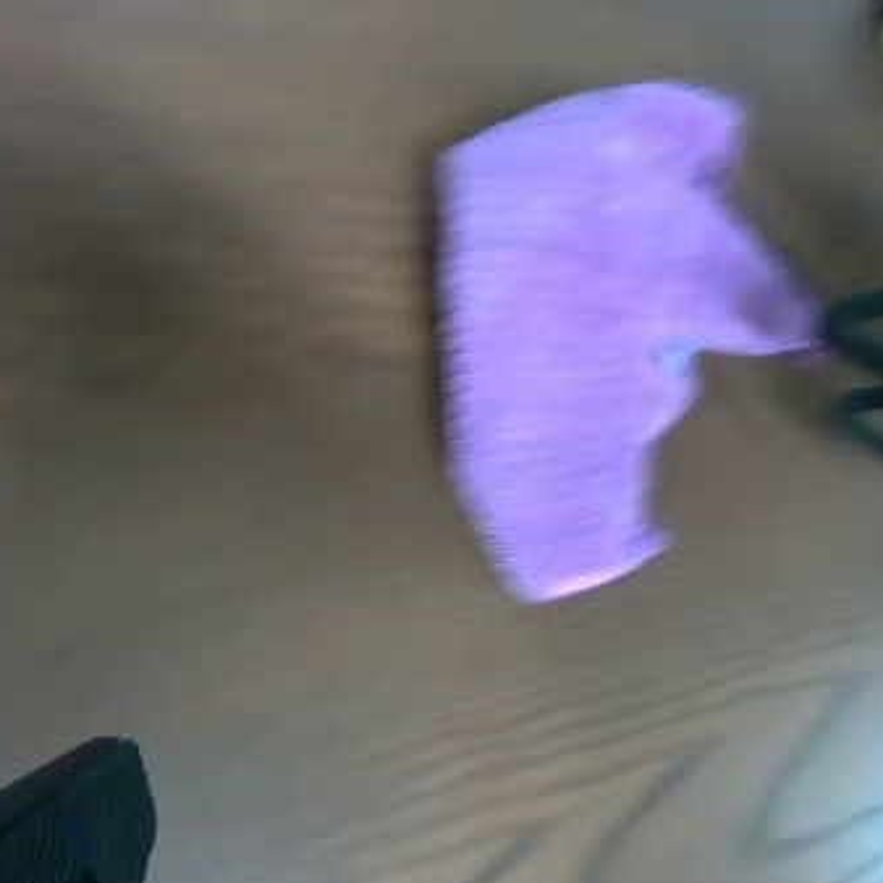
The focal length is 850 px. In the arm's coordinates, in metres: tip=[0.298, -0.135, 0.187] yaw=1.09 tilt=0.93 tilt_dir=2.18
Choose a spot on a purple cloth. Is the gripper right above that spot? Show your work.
Purple cloth: at (611, 276)
Spot straight below the gripper: (173, 767)
Offset right in the picture: about 0.136 m
Offset up in the picture: about 0.193 m
Picture right, in the arm's axes = (cos(yaw), sin(yaw)) = (cos(1.09), sin(1.09)) = (0.462, 0.887)
Picture up, in the arm's axes = (-sin(yaw), cos(yaw)) = (-0.887, 0.462)
Move = offset right * picture right + offset up * picture up = 0.136 * (0.462, 0.887) + 0.193 * (-0.887, 0.462) = (-0.108, 0.210) m
Target = tip + move = (0.298, -0.135) + (-0.108, 0.210) = (0.190, 0.075) m
Length of the move = sqrt((-0.108)^2 + 0.210^2) = 0.236 m
Lined up (within 0.02 m)? 0.236 >= 0.02, so no
